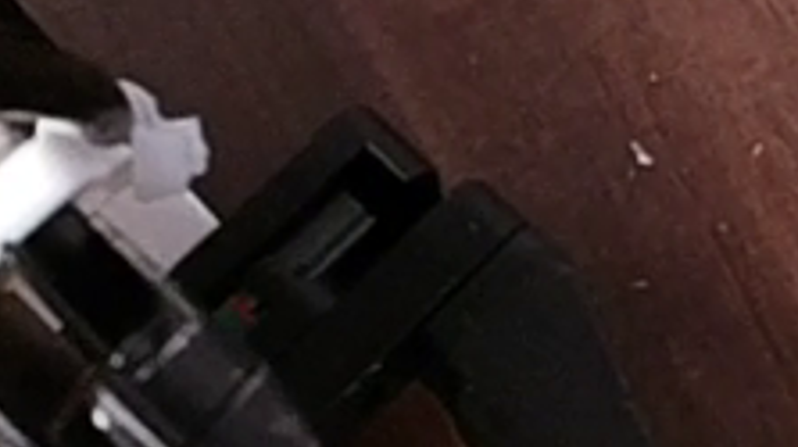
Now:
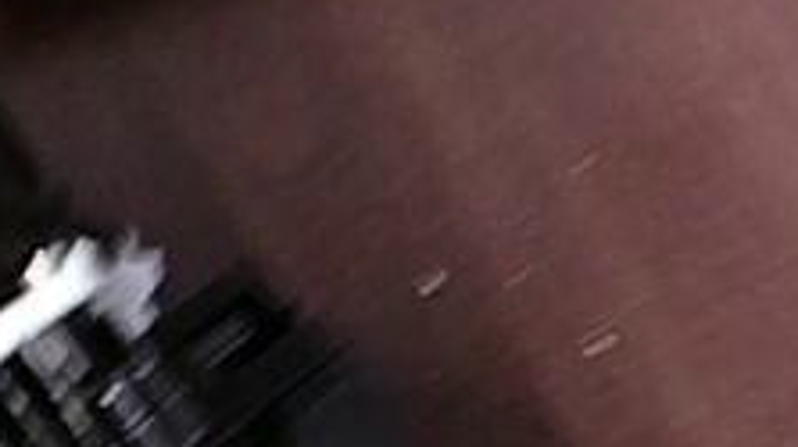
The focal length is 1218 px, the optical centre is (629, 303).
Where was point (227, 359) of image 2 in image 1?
[341, 262]
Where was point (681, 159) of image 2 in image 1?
out of view
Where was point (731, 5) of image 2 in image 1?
out of view
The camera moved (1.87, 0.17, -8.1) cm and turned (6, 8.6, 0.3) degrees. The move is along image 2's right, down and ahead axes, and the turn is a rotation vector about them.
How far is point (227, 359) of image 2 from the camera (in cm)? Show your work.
Same point in image 1: (341, 262)
Lens distortion: too large to triangulate
Estimated depth ≈ 22.2 cm
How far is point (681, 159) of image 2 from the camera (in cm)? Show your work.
Same point in image 1: out of view, so can't triangulate
Estimated depth ≈ 35.2 cm
